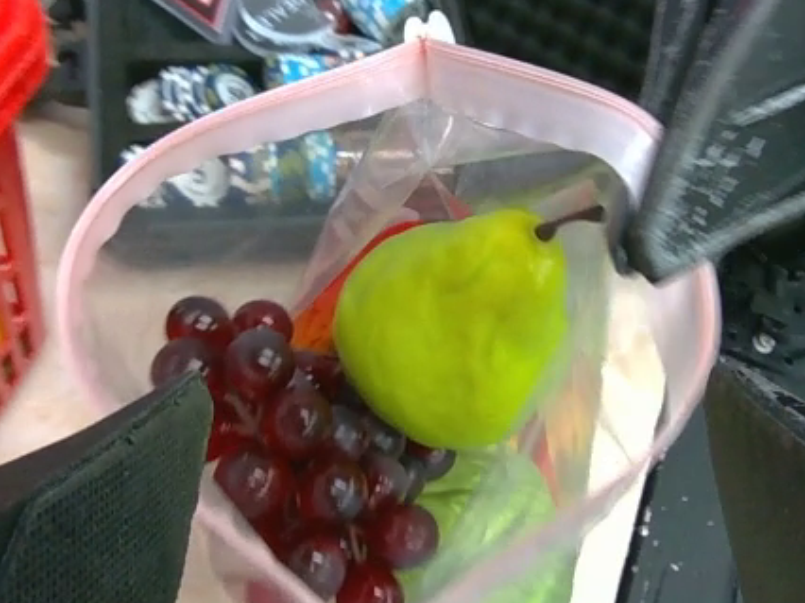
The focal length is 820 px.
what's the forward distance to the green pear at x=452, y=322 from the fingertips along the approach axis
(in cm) 4.6 centimetres
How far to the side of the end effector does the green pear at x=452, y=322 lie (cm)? Left 0.3 centimetres
